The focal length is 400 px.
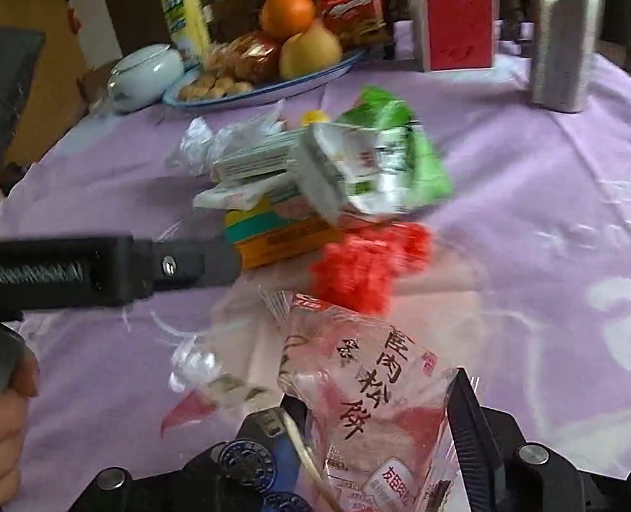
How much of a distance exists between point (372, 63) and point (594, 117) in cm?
30.4

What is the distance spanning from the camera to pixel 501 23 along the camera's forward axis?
0.488 metres

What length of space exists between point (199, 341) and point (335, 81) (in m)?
0.378

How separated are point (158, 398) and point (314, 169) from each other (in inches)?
5.90

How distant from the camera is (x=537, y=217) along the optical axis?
0.746 ft

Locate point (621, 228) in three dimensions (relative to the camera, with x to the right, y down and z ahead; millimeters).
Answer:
(201, -22, 205)

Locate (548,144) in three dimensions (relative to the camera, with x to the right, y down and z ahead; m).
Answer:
(0.196, -0.101, 0.288)

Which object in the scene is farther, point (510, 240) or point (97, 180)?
point (97, 180)

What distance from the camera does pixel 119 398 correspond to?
7.78 inches

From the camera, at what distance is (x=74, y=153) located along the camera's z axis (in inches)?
20.66

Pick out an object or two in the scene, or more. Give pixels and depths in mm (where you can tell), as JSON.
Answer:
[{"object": "steel bottle", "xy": [565, 17], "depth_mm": 270}, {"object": "clear red-printed snack wrapper", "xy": [373, 409]}]

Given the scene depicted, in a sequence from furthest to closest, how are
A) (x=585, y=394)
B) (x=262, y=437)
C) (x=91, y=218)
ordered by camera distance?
(x=91, y=218), (x=585, y=394), (x=262, y=437)

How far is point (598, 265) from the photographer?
0.623 feet

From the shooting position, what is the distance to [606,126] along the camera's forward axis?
300 mm

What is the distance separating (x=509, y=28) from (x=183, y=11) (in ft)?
1.736

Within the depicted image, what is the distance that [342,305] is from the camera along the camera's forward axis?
0.191 m

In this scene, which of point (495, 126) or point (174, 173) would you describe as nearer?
point (495, 126)

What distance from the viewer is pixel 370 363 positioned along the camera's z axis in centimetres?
10.8
